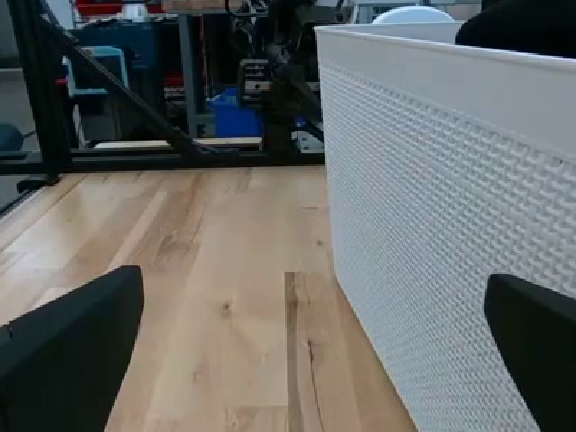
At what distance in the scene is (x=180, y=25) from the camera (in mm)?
2568

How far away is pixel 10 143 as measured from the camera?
1.86m

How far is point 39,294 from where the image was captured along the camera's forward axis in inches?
16.72

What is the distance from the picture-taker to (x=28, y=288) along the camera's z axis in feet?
1.42

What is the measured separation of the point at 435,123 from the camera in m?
0.19

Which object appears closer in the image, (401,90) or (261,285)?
(401,90)

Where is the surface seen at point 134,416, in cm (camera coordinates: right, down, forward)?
(-9.9, 12.9, 29.7)

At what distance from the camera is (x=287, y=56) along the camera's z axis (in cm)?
56.6

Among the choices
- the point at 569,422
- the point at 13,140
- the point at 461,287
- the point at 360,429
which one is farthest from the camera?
the point at 13,140

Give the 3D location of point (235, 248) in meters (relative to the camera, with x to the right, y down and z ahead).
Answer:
(-0.057, 0.035, 0.499)

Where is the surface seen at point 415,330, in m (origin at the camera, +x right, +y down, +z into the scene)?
(0.069, 0.062, 0.258)

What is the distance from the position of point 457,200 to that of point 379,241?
0.11 m

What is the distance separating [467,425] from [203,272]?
294 mm

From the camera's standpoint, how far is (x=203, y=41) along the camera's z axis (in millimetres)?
2771

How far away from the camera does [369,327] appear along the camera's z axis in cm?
35.1

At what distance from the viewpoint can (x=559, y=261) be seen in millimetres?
135

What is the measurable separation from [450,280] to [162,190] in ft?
1.70

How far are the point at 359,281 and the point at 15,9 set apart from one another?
634mm

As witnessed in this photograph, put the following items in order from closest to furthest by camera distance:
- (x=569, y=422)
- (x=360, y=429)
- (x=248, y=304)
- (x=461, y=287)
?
1. (x=569, y=422)
2. (x=461, y=287)
3. (x=360, y=429)
4. (x=248, y=304)

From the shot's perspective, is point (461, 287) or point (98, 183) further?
point (98, 183)

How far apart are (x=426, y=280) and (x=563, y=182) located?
0.11 m

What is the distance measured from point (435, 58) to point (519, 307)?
116 mm

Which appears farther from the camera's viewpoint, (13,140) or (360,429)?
(13,140)
